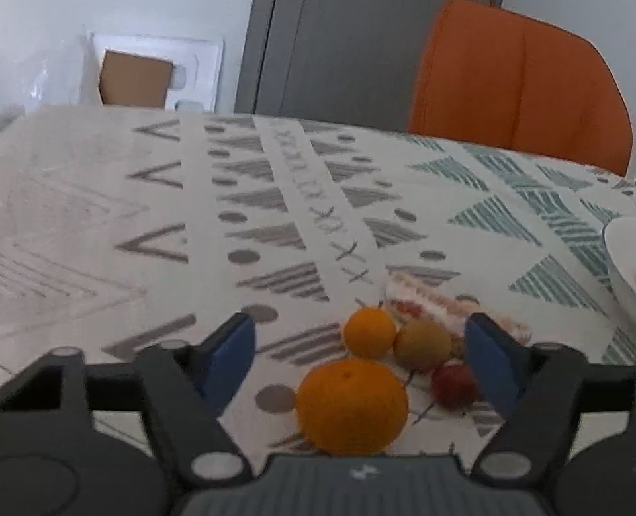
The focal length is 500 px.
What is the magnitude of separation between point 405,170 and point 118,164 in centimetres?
24.2

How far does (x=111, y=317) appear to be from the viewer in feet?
0.722

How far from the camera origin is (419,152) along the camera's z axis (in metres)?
0.468

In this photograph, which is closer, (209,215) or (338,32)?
(209,215)

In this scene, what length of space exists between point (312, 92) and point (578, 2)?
0.946m

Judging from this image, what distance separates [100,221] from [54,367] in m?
0.211

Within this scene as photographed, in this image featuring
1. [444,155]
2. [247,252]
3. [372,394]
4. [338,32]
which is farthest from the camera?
[338,32]

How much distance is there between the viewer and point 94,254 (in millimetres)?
255

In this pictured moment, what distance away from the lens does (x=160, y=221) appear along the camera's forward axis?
0.954 ft

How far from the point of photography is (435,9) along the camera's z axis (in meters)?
1.541

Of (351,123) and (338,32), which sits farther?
(351,123)

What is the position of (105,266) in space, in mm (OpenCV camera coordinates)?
(-115, 7, 249)

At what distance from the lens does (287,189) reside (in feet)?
1.162

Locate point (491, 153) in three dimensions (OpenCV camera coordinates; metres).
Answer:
(0.192, -0.115, 0.515)

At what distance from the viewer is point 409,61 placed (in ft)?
5.379

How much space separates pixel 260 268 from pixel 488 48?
64.4 centimetres

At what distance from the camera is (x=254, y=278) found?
263 millimetres

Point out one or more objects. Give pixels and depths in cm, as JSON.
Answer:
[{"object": "brownish round fruit", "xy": [423, 344], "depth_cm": 22.6}, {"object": "large orange", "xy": [353, 406], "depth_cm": 17.6}, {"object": "small orange", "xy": [370, 331], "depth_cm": 22.8}, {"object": "patterned tablecloth", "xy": [104, 227], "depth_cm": 27.6}, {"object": "small red fruit", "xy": [454, 384], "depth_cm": 21.1}]
